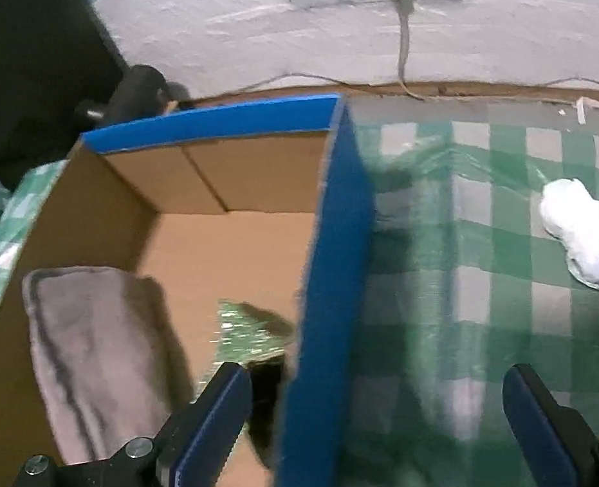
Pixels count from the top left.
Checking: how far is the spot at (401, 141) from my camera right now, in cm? roughly 30.0 centimetres
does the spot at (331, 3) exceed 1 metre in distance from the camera no
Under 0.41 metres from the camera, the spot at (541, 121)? no
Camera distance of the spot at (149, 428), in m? roughly 0.212 metres
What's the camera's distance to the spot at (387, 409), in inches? roughly 8.5 inches
